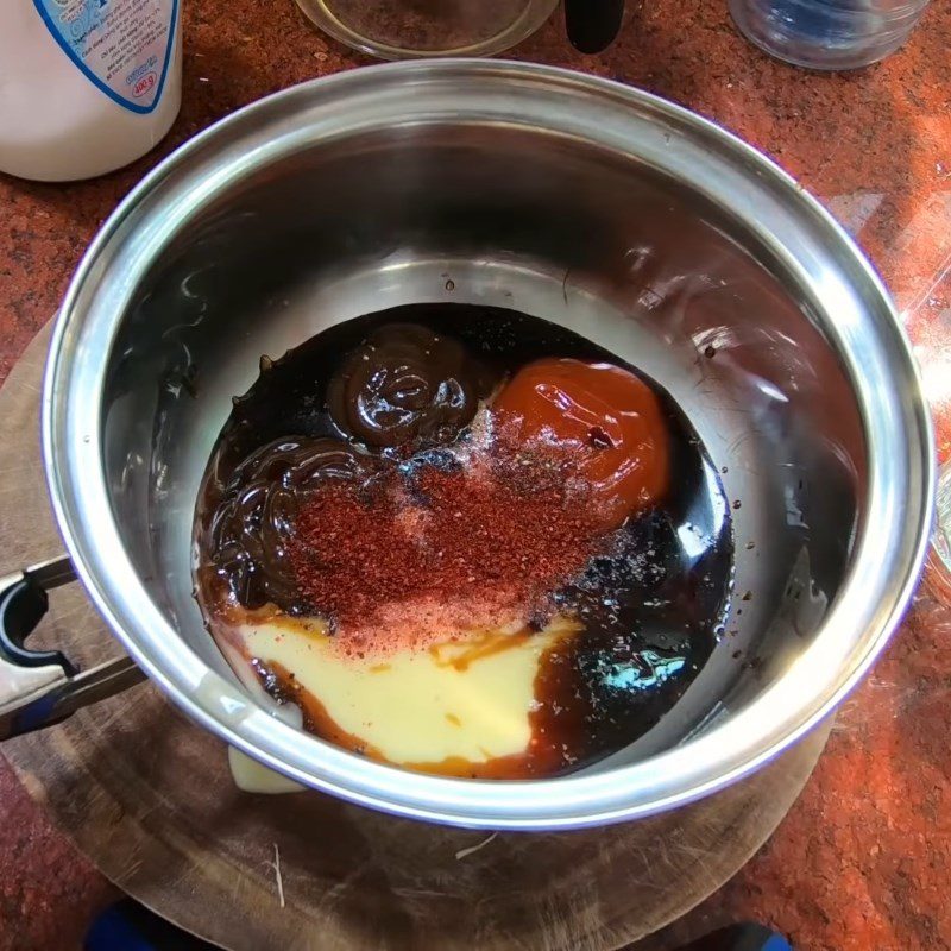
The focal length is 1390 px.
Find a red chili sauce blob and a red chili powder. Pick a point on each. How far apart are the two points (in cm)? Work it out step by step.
Red chili sauce blob: at (593, 428), depth ≈ 36.9 cm
Red chili powder: at (441, 548), depth ≈ 35.5 cm
Gap in the image plane ≈ 5.1 cm
Depth gap = 36.9 - 35.5 = 1.4 cm
Straight-line distance = sqrt(gap in the image plane^2 + depth gap^2) = sqrt(5.1^2 + 1.4^2) = 5.3 cm
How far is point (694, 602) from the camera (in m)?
0.357
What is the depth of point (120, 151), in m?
0.369
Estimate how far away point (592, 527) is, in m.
0.361
